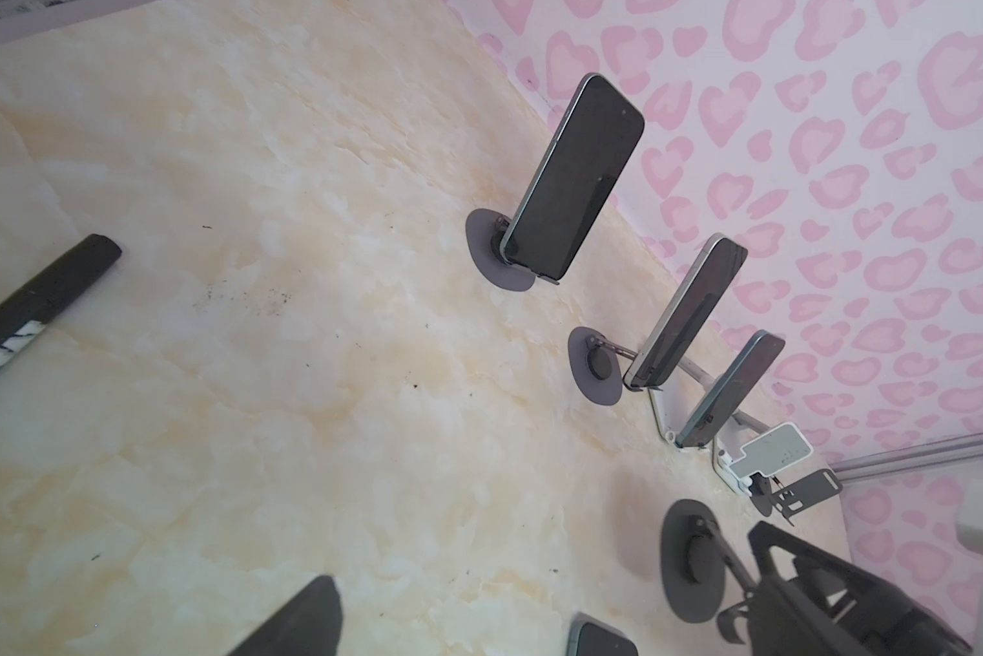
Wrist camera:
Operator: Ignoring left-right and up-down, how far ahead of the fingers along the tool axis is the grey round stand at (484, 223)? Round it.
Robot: ~37 cm
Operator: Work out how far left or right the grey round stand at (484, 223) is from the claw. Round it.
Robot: Left: 6 cm
